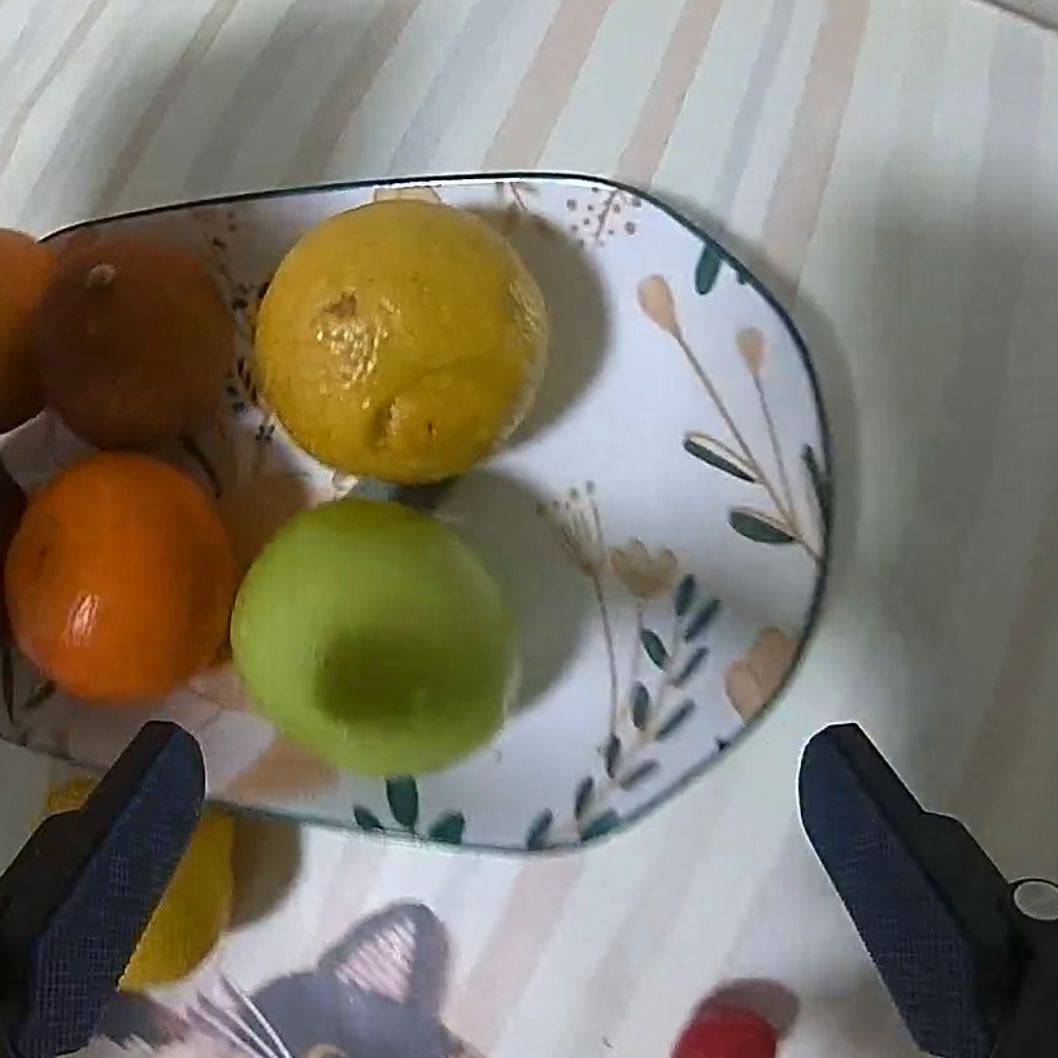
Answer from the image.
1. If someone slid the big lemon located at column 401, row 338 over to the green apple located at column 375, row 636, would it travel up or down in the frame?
down
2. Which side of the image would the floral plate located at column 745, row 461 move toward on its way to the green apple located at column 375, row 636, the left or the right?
left
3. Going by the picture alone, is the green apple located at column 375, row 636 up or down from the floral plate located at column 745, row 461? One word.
down
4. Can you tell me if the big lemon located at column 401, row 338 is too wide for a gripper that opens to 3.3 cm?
yep
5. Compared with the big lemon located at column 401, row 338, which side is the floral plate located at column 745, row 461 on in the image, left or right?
right
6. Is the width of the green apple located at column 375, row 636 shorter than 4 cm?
nope
